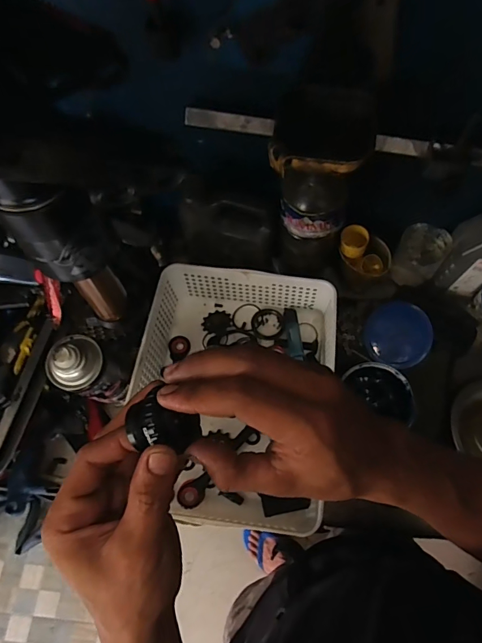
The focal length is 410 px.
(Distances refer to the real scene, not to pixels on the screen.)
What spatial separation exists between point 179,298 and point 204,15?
14.22 inches

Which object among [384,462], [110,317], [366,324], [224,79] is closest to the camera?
[384,462]

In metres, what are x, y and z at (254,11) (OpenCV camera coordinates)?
(0.013, -0.262, 0.372)

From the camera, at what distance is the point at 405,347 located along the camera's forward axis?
60.8 cm

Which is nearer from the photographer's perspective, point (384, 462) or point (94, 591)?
point (94, 591)

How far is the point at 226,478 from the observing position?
238 mm

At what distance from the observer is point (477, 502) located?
28.1 centimetres

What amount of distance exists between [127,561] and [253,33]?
16.70 inches

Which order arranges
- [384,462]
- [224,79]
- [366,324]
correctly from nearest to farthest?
[384,462]
[224,79]
[366,324]

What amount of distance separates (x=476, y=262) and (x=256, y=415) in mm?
499

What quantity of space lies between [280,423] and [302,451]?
2.1 cm

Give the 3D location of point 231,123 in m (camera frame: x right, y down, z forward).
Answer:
(-0.009, -0.214, 0.471)

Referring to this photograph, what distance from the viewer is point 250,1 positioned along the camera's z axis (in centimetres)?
36.8

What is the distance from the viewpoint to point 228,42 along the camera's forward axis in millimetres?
397

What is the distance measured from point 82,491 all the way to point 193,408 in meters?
0.090

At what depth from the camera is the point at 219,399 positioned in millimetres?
217

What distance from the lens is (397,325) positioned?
2.013 ft

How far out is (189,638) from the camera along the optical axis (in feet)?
3.874

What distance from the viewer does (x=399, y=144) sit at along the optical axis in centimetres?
46.2

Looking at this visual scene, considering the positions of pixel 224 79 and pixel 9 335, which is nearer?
pixel 224 79

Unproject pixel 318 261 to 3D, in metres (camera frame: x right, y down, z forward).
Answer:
(0.109, -0.082, 0.576)

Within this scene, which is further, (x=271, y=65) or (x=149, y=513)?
(x=271, y=65)

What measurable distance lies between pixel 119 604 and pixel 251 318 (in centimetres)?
44.5
